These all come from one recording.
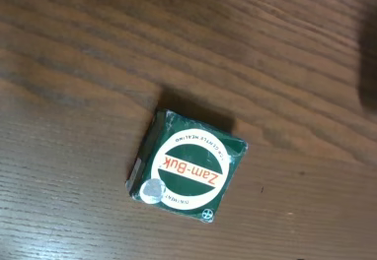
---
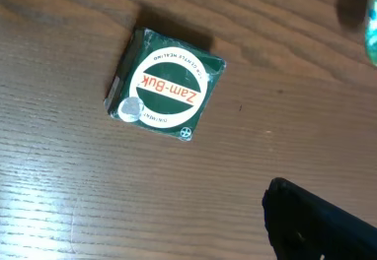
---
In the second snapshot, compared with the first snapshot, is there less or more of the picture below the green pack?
more
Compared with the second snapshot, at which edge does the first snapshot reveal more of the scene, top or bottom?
top
